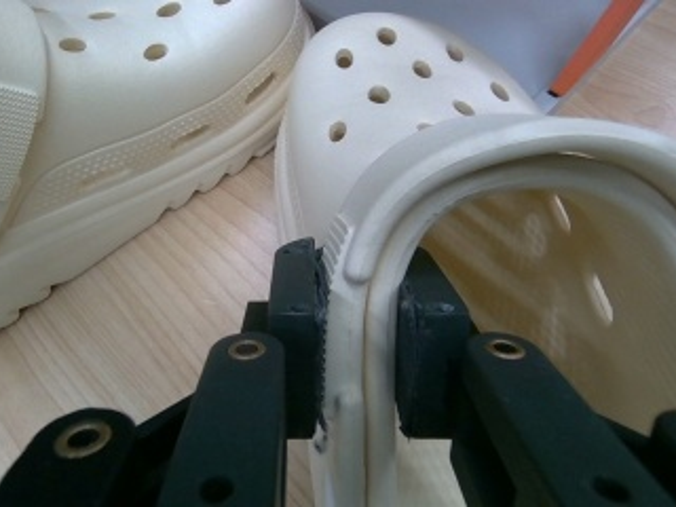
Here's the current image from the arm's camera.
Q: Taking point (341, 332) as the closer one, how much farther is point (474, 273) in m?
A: 0.085 metres.
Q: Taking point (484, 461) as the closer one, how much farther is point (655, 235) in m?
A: 0.028 metres.
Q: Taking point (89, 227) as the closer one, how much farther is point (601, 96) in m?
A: 0.047 metres.
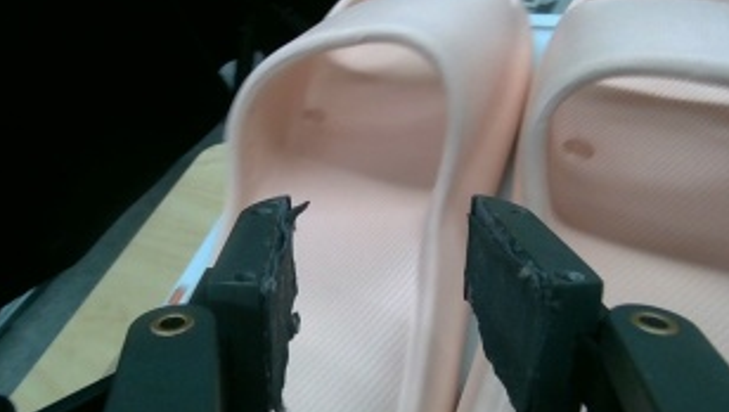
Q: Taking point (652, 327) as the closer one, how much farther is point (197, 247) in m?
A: 0.383 metres.
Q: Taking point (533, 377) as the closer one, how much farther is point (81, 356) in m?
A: 0.338 metres.
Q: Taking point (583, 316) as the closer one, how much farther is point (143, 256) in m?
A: 0.390 metres.
